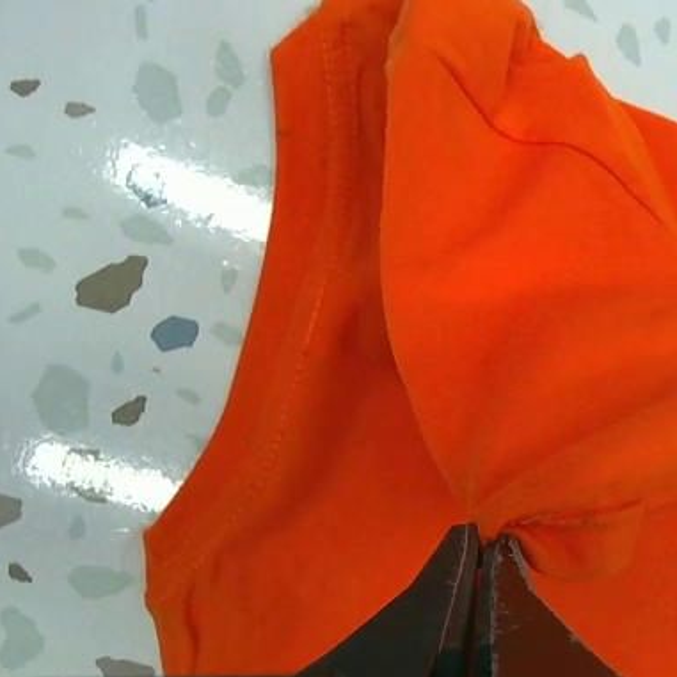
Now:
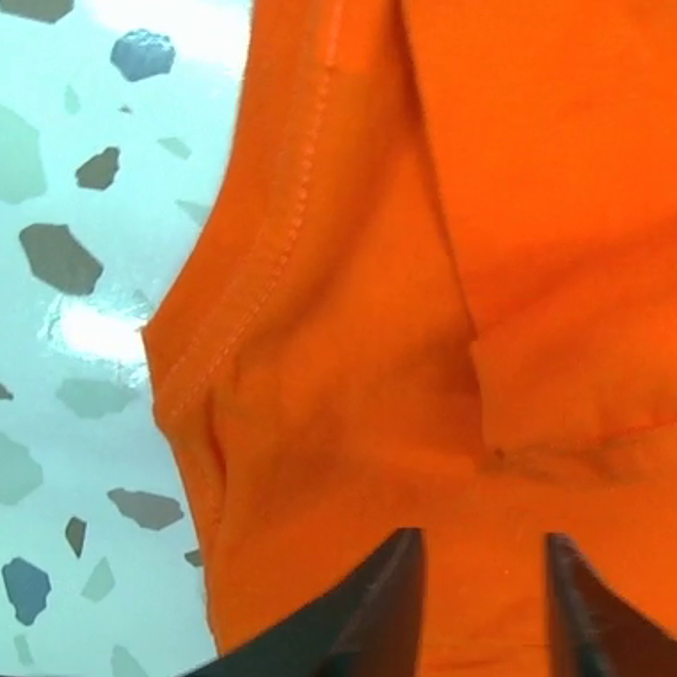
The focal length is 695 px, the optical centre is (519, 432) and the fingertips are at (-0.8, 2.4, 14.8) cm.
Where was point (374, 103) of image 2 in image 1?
[335, 376]
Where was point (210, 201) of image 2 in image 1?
[209, 435]
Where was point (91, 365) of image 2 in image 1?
[100, 555]
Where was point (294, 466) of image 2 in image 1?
[254, 644]
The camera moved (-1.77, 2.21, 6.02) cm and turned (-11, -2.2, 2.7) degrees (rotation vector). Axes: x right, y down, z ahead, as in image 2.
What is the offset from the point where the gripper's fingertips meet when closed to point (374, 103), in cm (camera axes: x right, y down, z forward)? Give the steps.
In image 1: (335, 376)
Lens distortion: small
Without the rotation = (335, 376) rotated by (11, 2.2, -2.7) degrees = (352, 248)
Shift in y = 248 - 103 = 145 px
Pixels from centre = 248 - 432 = -184 px
Depth = (focal length · move down - pixels from centre · move ahead) / shift = (695 · 2.21 - (-184) · 6.02) / 145 = (1535.95 - (-1107.68)) / 145 = 2643.63 / 145 = 18.2 cm
Right of the camera = (x - centre x) · depth / focal length = (374 - 519) · 18.2 / 695 = -3.8 cm
Down from the camera = (y - centre y) · depth / focal length = (103 - 432) · 18.2 / 695 = -8.6 cm
Offset = (right, down, depth) - fingertips = (-3.8, -8.6, 18.2) - (-0.8, 2.4, 14.8) = (-3.0, -11.0, 3.4) cm
If I closed now, would that point be between the fingertips? no
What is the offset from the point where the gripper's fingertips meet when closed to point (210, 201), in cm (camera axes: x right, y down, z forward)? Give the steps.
In image 1: (209, 435)
Lens distortion: small
Without the rotation = (209, 435) rotated by (11, 2.2, -2.7) degrees = (233, 315)
Shift in y = 315 - 201 = 114 px
Pixels from centre = 315 - 432 = -117 px
Depth = (focal length · move down - pixels from centre · move ahead) / shift = (695 · 2.21 - (-117) · 6.02) / 114 = (1535.95 - (-704.34)) / 114 = 2240.29 / 114 = 19.7 cm
Right of the camera = (x - centre x) · depth / focal length = (210 - 519) · 19.7 / 695 = -8.8 cm
Down from the camera = (y - centre y) · depth / focal length = (201 - 432) · 19.7 / 695 = -6.5 cm
Offset = (right, down, depth) - fingertips = (-8.8, -6.5, 19.7) - (-0.8, 2.4, 14.8) = (-8.0, -8.9, 4.9) cm
If I closed now, would that point be between the fingertips? no
